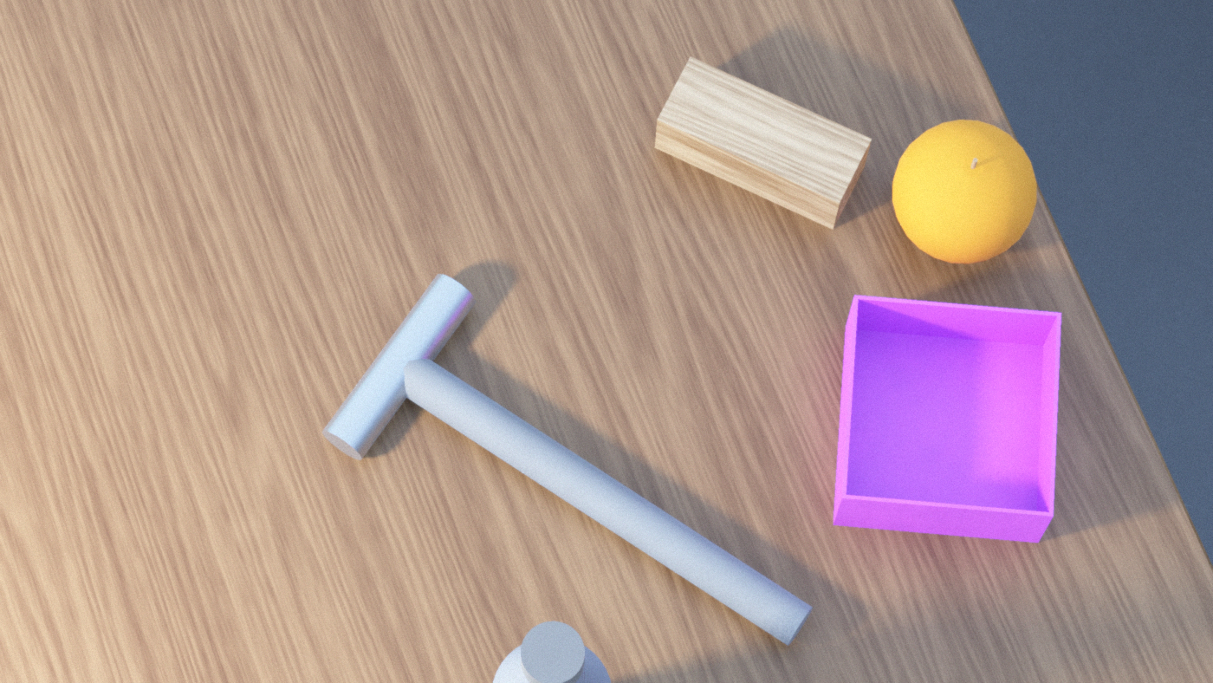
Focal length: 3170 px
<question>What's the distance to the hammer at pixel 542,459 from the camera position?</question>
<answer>1.72 m</answer>
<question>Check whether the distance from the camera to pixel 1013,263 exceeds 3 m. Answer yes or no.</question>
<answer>no</answer>
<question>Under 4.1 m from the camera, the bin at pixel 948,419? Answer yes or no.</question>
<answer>yes</answer>
